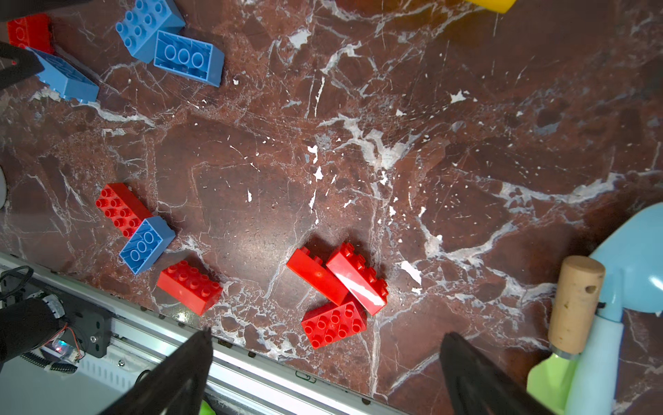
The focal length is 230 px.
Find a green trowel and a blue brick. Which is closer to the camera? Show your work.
Green trowel: at (583, 271), depth ≈ 17.6 cm
Blue brick: at (185, 56), depth ≈ 23.9 cm
Depths: 17.6 < 23.9
Answer: green trowel
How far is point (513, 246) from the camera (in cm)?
21.5
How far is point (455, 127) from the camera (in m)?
0.211
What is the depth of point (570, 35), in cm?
18.5
